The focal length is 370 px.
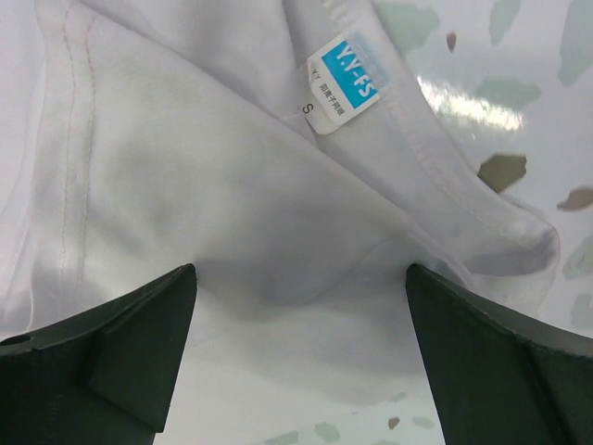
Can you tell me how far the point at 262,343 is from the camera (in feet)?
0.542

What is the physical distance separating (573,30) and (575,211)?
0.062 m

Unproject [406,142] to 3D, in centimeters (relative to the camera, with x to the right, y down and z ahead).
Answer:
(3.6, -3.0, 12.9)

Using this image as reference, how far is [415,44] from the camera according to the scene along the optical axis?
118 millimetres

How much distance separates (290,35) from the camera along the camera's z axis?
120mm

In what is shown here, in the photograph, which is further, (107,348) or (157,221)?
(157,221)

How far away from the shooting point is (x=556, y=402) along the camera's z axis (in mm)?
61

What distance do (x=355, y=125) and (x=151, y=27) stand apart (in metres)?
0.076

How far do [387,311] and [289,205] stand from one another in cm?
6.2

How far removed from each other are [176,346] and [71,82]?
3.95 inches

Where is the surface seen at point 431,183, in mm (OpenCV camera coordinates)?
(46, -16, 132)

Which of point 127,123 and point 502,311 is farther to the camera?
point 127,123

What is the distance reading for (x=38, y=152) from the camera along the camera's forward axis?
0.453ft

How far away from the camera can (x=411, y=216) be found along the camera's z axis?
13.6 cm

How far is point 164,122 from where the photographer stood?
130mm

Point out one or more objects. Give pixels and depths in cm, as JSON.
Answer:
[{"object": "size label", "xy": [345, 85], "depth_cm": 12.4}]

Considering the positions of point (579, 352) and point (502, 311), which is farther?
point (502, 311)

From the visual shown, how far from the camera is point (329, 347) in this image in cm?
16.2
